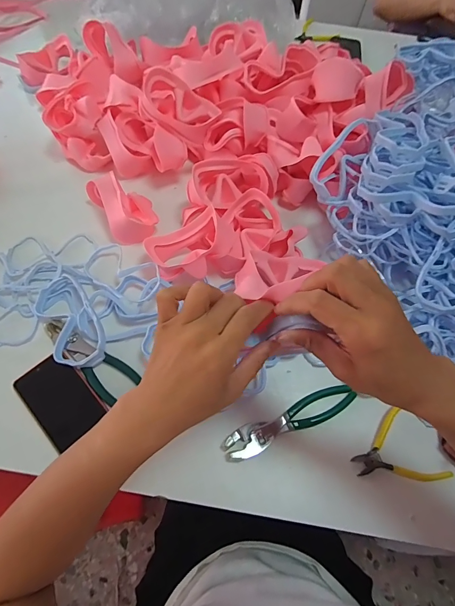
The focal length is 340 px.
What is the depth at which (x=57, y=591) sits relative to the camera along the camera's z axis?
985mm

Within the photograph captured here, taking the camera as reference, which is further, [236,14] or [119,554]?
[119,554]

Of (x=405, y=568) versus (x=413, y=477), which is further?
(x=405, y=568)

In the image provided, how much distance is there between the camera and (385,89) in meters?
0.59

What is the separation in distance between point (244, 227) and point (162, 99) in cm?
29.3

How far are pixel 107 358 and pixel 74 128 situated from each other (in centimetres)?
43.6

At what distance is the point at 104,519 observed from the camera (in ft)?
3.54

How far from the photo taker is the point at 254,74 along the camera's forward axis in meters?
0.66

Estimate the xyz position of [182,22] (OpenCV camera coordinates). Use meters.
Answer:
(-0.109, -0.681, 0.819)

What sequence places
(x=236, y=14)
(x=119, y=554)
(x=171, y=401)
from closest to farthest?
(x=171, y=401) < (x=236, y=14) < (x=119, y=554)

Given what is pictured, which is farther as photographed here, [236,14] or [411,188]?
[236,14]

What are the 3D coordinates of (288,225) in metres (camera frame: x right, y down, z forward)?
(0.117, -0.148, 0.644)

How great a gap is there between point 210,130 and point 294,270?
295mm

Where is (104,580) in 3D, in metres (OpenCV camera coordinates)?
(-0.361, 0.819, 0.999)

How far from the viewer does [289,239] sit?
0.56 meters

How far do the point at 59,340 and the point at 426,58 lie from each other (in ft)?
3.30

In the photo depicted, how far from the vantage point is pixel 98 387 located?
18.93 inches

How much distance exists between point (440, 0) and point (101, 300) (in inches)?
50.48

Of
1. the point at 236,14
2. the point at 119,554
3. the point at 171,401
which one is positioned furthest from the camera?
the point at 119,554

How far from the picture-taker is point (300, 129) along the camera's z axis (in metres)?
0.59

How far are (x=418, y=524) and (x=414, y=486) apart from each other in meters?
0.04

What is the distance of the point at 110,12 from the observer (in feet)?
2.66

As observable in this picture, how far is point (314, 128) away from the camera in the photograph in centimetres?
59.3
